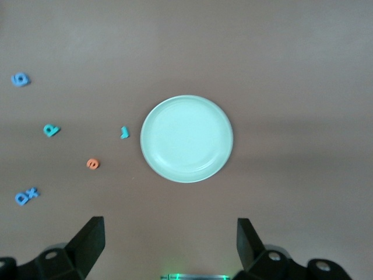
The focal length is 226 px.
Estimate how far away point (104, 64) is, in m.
0.479
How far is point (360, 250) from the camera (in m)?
0.579
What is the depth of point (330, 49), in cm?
45.1
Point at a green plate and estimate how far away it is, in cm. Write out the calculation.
Location: (187, 138)
Edge pixels: (140, 138), (233, 138)
Size in pixels = 233 - 140 = 93 px
Physical size ≈ 20.3 cm
Depth = focal length · physical size / size in pixels = 226 · 20.3 / 93 = 49.3 cm
